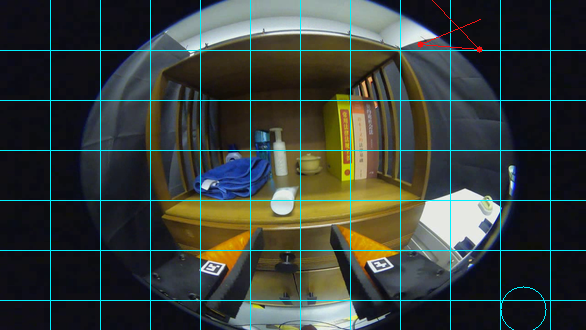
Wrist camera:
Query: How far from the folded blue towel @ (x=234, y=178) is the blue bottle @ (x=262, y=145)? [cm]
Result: As the crow flies, the blue bottle @ (x=262, y=145) to the folded blue towel @ (x=234, y=178) is 20.1 cm.
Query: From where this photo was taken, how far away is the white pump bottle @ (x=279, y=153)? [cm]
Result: As far as I can tell, the white pump bottle @ (x=279, y=153) is 49.2 cm from the camera.
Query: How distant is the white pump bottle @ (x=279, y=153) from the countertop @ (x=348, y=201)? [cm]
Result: Straight-line distance, the countertop @ (x=348, y=201) to the white pump bottle @ (x=279, y=153): 31.1 cm.
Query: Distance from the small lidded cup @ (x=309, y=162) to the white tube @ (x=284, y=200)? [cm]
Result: A string stretched from the white tube @ (x=284, y=200) to the small lidded cup @ (x=309, y=162) would measure 27.0 cm.
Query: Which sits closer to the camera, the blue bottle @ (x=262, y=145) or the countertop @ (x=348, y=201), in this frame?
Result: Between the blue bottle @ (x=262, y=145) and the countertop @ (x=348, y=201), the one closer to the camera is the countertop.
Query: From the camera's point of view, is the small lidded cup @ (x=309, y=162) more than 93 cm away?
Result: no
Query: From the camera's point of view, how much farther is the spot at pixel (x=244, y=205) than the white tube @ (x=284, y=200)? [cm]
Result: Behind the white tube @ (x=284, y=200), at a greater camera distance, sits the spot at pixel (x=244, y=205), by 5.0 cm.
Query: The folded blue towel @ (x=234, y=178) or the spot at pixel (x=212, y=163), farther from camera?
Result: From the camera's viewpoint, the farther of the folded blue towel @ (x=234, y=178) and the spot at pixel (x=212, y=163) is the spot at pixel (x=212, y=163).
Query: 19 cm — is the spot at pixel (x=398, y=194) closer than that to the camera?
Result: no
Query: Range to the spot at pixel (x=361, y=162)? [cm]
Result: The camera is separated from the spot at pixel (x=361, y=162) by 37.5 cm.
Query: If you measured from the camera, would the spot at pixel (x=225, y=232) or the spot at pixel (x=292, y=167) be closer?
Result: The nearer to the camera, of the spot at pixel (x=225, y=232) and the spot at pixel (x=292, y=167), is the spot at pixel (x=225, y=232).
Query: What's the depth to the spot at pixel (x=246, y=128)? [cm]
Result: In camera coordinates, the spot at pixel (x=246, y=128) has a depth of 51.9 cm.
